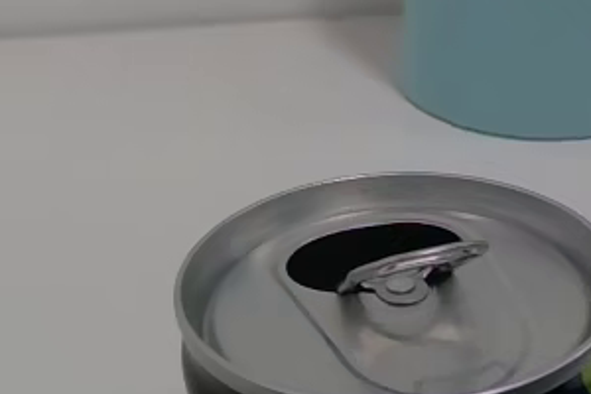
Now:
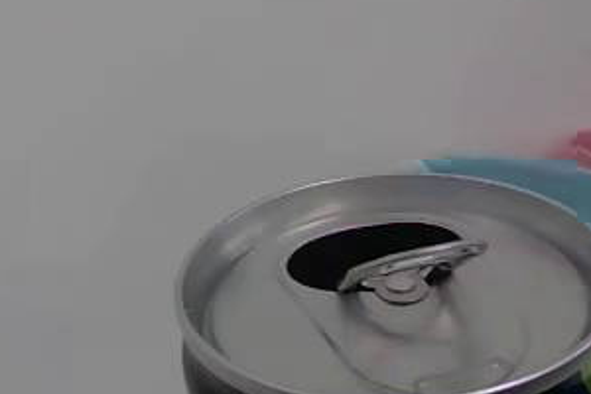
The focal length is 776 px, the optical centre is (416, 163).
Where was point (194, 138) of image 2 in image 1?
out of view
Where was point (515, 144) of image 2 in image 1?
out of view
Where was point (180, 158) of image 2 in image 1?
out of view
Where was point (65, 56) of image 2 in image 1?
out of view
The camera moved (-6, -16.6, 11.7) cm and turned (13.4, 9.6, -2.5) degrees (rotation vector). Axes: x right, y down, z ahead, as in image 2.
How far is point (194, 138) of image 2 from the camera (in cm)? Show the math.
In image 1: out of view, so can't triangulate
Depth ≈ 40.8 cm
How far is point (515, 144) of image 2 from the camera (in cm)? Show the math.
In image 1: out of view, so can't triangulate
Depth ≈ 51.9 cm
